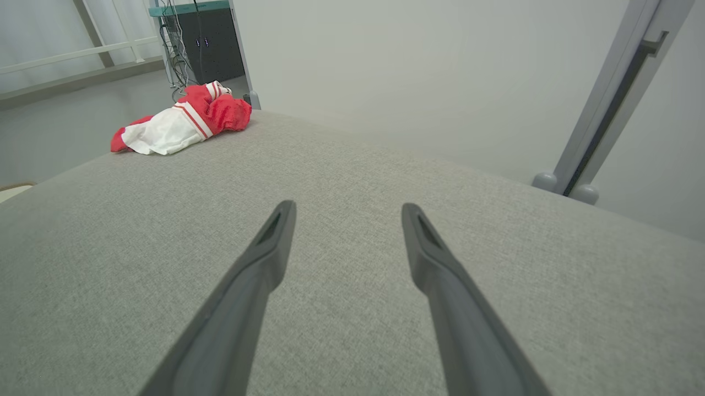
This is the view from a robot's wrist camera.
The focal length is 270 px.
The camera sees the spot at (362, 56) at a depth of 63.8cm.
In this image, the depth of the spot at (578, 71) is roughly 41.4cm.
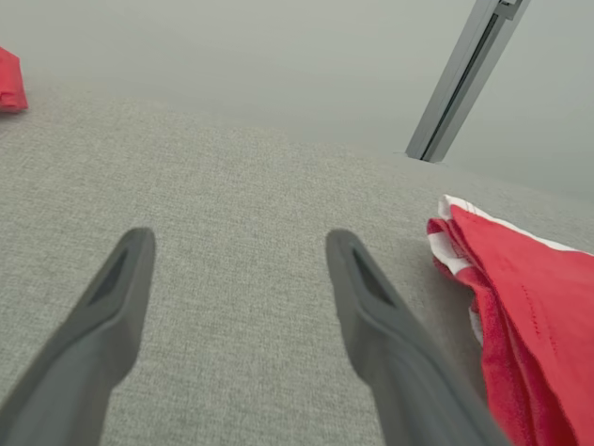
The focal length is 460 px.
The camera sees the spot at (548, 231) at a depth of 36.9cm.
In this image, the depth of the spot at (16, 94) is roughly 30.3cm.
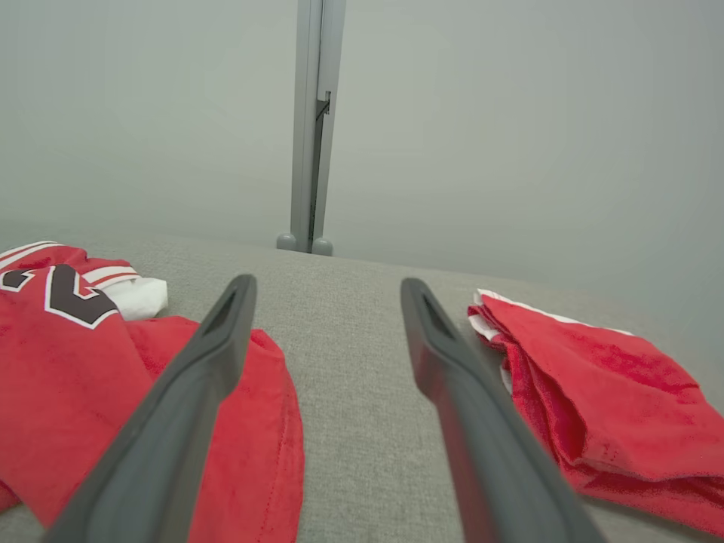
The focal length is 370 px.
The camera sees the spot at (442, 176) at a depth of 62.3cm.
In this image, the depth of the spot at (216, 100) is roughly 57.1cm.
